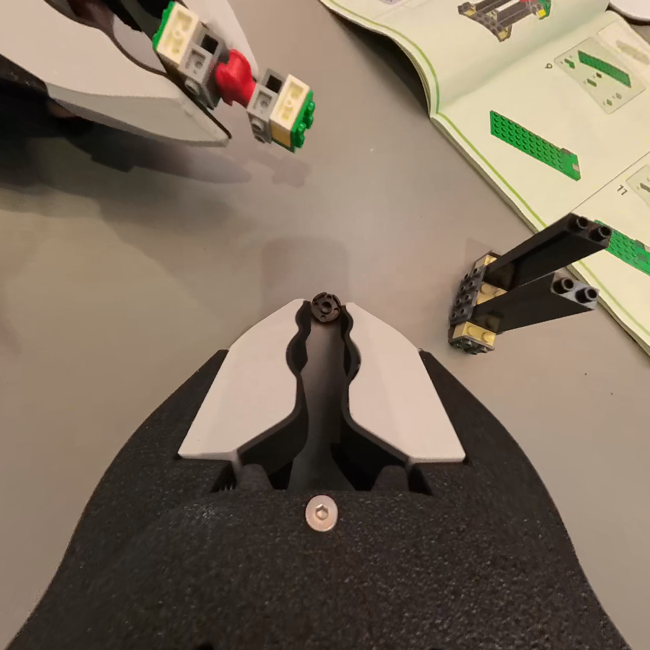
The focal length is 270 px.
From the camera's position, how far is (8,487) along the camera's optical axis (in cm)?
12.3

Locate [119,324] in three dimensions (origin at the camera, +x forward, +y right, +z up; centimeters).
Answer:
(14.0, -10.6, 0.0)

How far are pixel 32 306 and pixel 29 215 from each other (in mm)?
53

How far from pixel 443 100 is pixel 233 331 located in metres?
0.195

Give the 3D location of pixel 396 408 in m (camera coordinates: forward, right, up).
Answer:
(0.074, 0.020, -0.023)

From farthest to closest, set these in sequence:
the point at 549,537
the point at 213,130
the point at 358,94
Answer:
the point at 358,94 > the point at 213,130 > the point at 549,537

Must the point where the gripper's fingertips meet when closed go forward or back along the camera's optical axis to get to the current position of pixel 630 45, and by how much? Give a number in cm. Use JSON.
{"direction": "forward", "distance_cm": 5.3}

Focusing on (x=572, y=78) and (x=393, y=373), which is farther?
(x=572, y=78)

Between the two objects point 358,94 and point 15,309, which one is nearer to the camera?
point 15,309

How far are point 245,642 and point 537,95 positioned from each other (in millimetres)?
289

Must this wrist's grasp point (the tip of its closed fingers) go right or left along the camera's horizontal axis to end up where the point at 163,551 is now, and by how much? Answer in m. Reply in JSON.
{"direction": "left", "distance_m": 0.027}

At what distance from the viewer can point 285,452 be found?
0.071 meters

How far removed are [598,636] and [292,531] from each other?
0.155ft

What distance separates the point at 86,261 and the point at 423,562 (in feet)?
0.624

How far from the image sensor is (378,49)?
0.187 meters

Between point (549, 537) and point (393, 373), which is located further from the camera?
point (393, 373)

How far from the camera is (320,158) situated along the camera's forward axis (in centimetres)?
16.7

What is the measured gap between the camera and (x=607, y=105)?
18.5cm

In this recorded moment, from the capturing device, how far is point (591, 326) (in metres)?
0.154

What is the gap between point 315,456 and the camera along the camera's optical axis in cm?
13.3

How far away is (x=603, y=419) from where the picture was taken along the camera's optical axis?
0.144m

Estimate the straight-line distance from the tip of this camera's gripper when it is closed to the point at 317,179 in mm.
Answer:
80

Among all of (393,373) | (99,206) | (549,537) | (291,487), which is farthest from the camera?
(99,206)

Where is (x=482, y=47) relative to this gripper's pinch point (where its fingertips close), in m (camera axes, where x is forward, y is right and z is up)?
(0.028, 0.099, 0.165)

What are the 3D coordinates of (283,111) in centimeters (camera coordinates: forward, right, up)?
(9.6, -1.5, 7.5)

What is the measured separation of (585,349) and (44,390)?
282mm

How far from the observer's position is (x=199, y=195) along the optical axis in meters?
0.158
